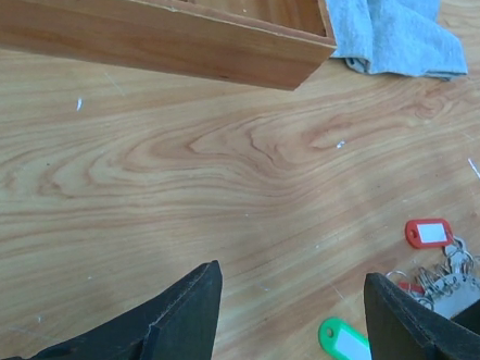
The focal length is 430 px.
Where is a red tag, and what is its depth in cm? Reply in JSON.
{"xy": [424, 232], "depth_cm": 31.3}
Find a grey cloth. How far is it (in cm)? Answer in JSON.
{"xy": [383, 2], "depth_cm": 32.9}
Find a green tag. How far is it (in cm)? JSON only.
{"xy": [340, 339], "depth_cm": 24.5}
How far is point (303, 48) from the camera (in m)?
0.24
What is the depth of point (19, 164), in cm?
18.6
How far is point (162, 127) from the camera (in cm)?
22.8
